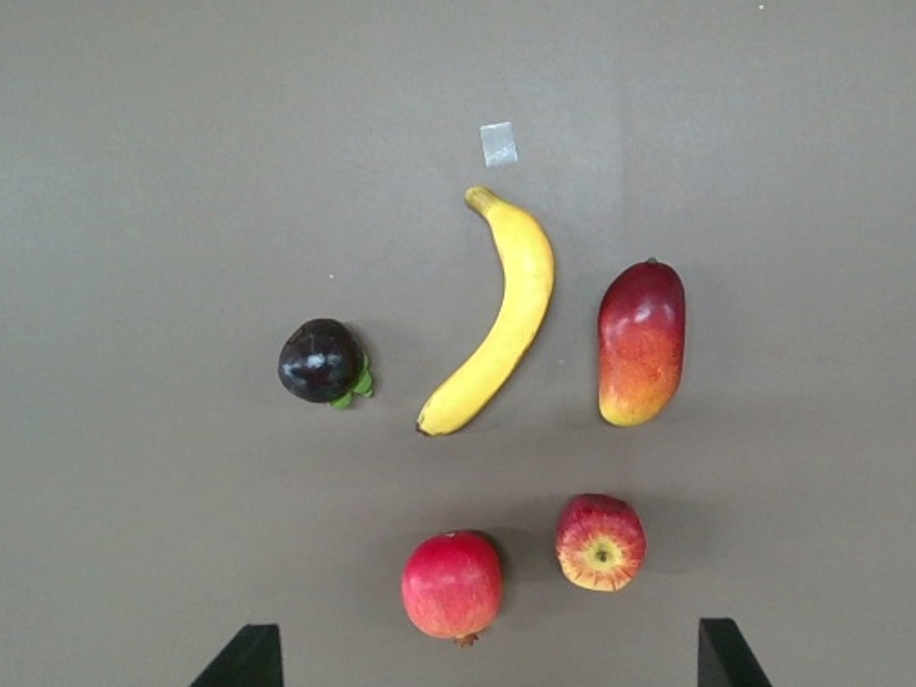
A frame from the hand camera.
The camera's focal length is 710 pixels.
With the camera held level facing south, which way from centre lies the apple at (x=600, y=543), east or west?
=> West
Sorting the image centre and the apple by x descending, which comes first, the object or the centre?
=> The object
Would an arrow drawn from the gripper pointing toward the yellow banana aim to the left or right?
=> Left
